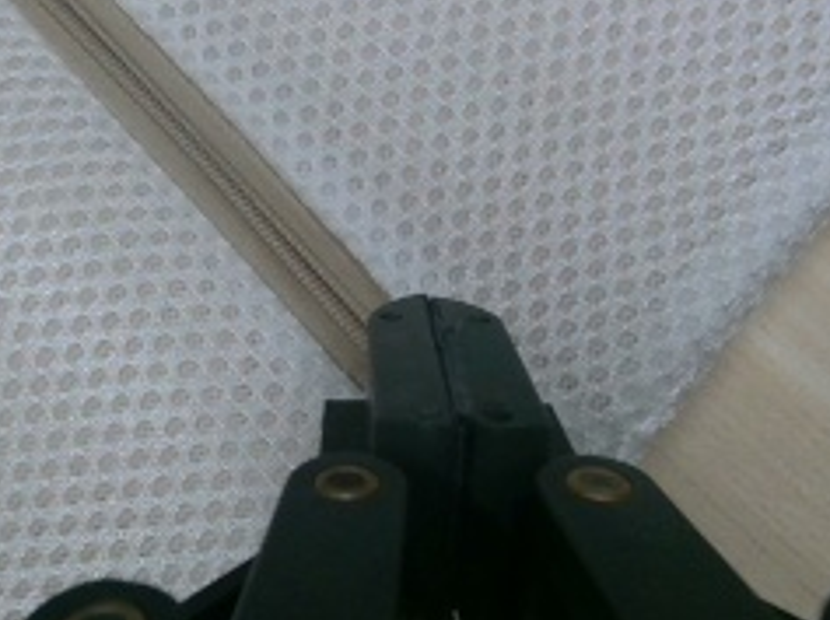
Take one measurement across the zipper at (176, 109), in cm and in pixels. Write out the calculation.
Real size ≈ 1.3 cm
Edge pixels: (141, 142), (198, 90)
Size in the image = √((198 - 141)² + (142 - 90)²) = 77 px
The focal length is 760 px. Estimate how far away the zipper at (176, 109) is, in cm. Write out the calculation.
Distance = focal length × real size / size in the image = 760 × 1.3 / 77 = 12.8 cm
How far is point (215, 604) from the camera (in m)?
0.064
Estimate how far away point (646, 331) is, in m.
0.110
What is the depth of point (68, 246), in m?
0.120
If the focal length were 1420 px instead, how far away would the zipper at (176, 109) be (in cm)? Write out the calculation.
Distance = focal length × real size / size in the image = 1420 × 1.3 / 77 = 24.0 cm
